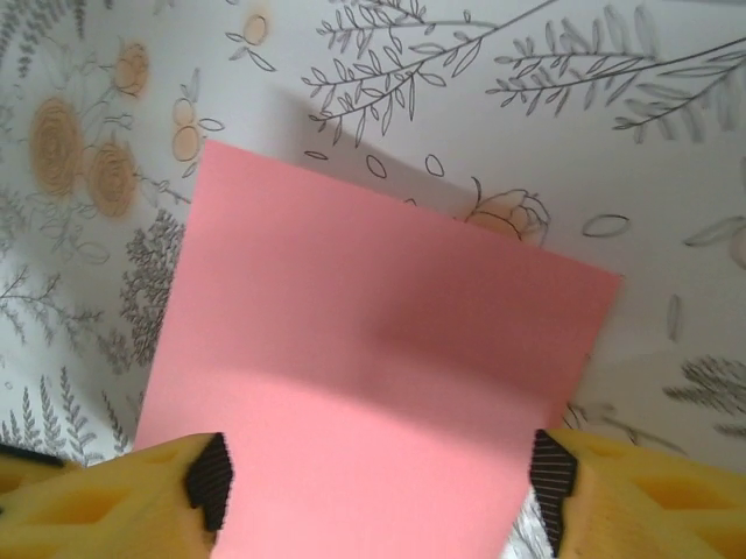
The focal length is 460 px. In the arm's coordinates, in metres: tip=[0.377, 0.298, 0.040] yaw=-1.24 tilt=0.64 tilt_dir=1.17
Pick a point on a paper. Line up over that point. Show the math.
Paper: at (373, 349)
Where the gripper would land: (410, 430)
Gap right in the image ≈ -0.008 m
Gap up in the image ≈ 0.020 m
Image right, in the arm's axes = (cos(yaw), sin(yaw)) = (cos(-1.24), sin(-1.24)) = (0.325, -0.946)
Image up, in the arm's axes = (-sin(yaw), cos(yaw)) = (0.946, 0.325)
Move = gap right · image right + gap up · image up = -0.008 · (0.325, -0.946) + 0.020 · (0.946, 0.325) = (0.016, 0.014) m
Goal = tip + move = (0.377, 0.298) + (0.016, 0.014) = (0.393, 0.312) m
Length of the move = √(0.016² + 0.014²) = 0.021 m
Lined up already (within 0.02 m)? 0.021 ≥ 0.02, so no
